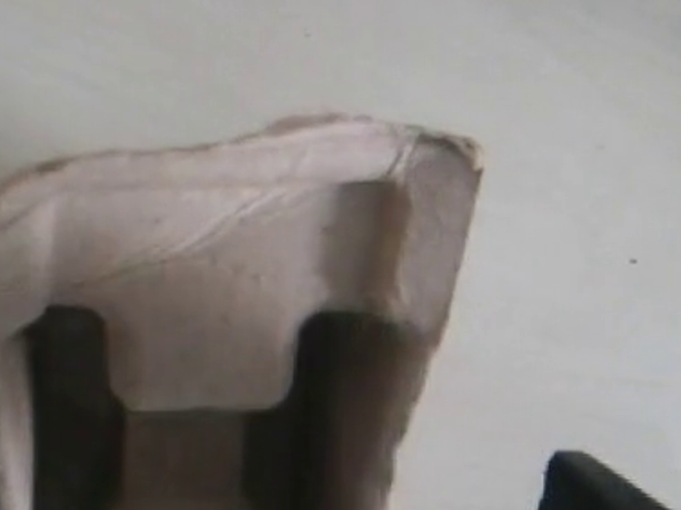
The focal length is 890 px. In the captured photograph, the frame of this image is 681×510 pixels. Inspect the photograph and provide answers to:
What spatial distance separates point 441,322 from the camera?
0.125m

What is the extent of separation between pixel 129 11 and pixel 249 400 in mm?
75

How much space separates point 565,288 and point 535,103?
0.038 meters

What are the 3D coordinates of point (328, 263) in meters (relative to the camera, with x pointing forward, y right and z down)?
(0.122, -0.002, 0.001)

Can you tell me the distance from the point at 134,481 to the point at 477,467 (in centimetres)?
8.1

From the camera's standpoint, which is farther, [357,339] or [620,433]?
[620,433]

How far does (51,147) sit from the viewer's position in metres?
0.156

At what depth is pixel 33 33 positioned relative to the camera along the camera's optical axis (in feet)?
0.504

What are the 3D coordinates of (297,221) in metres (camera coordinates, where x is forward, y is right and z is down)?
(0.119, -0.006, -0.004)

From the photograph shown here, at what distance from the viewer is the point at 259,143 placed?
0.356 feet

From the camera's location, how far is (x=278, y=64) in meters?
0.165

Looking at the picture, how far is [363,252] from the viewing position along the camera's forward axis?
4.81 inches

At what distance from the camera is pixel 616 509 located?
0.102m

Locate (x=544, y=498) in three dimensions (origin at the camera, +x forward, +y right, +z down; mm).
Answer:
(122, 27, 33)

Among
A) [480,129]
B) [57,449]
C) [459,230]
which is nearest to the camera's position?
[459,230]

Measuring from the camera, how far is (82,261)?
0.110 m

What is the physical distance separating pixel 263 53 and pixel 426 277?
6.3 centimetres

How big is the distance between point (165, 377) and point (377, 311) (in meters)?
0.031

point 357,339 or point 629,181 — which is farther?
point 629,181

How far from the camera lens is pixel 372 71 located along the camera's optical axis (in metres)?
0.170

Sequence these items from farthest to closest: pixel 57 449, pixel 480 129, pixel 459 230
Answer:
pixel 480 129, pixel 57 449, pixel 459 230

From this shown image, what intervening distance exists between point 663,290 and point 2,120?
135 mm

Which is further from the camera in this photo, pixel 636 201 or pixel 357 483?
pixel 636 201
